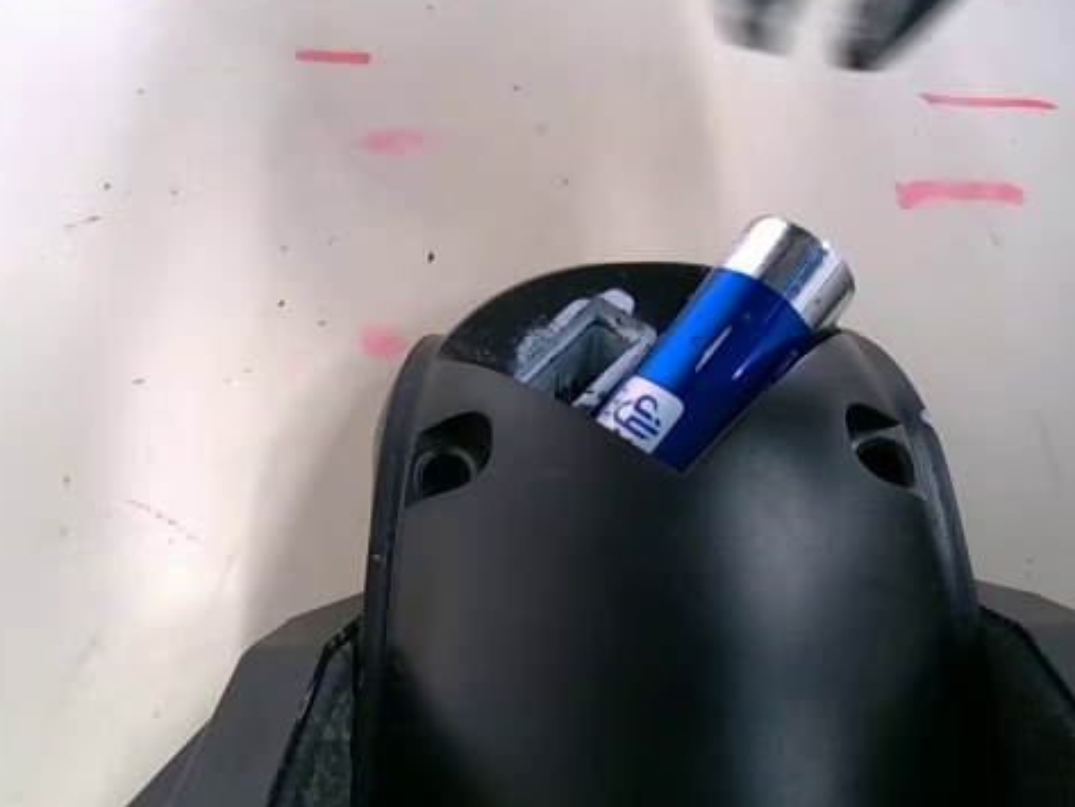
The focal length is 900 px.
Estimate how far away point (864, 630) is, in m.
0.08
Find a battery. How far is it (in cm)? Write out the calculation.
Location: (732, 335)
Edges: (685, 308), (769, 381)
Size in the image = √((769 - 685)² + (381 - 308)²) = 111 px
True size ≈ 1.2 cm
Depth = focal length · true size / size in the image = 900 · 1.2 / 111 = 9.7 cm
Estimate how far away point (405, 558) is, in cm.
8.2
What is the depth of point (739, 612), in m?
0.08
